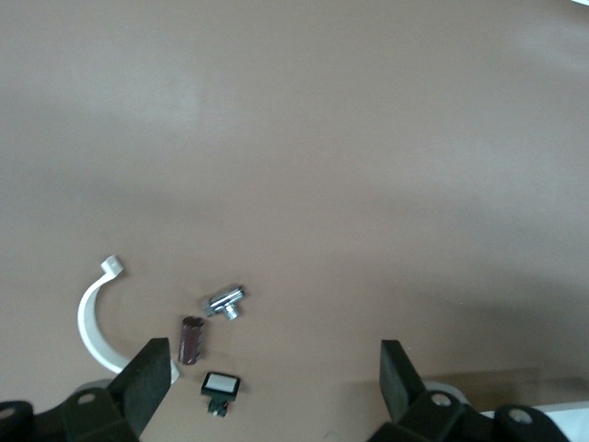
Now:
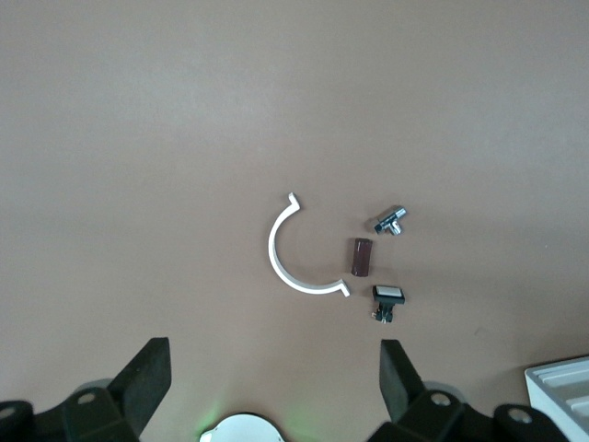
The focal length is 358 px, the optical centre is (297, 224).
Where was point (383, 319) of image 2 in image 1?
[215, 414]
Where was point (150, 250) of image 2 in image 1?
out of view
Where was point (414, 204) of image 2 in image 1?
[256, 285]
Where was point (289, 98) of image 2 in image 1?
[112, 143]
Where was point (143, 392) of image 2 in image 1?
on the gripper
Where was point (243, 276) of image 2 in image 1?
[56, 344]
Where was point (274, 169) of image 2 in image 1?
[94, 226]
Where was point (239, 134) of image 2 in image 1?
[52, 179]
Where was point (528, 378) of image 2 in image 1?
out of view
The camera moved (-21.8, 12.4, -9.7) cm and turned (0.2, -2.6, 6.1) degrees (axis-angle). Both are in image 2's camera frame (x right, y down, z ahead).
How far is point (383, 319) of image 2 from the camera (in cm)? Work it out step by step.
Same point in image 1: (215, 414)
Lens distortion: small
Without the rotation = (215, 414) rotated by (-0.2, 2.6, -6.1) degrees = (252, 421)
Disparity in x = 252 - 383 = -131 px
Pixels from centre = 252 - 297 = -45 px
Depth = (focal length · move right - pixels from centre · move ahead) / disparity = (358 · (-21.8) - (-45) · (-9.7)) / (-131) = (-7804.4 - 436.5) / (-131) = -8240.9 / (-131) = 62.9 cm
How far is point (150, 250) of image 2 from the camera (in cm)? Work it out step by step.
Same point in image 1: out of view, so can't triangulate
Depth ≈ 64.2 cm
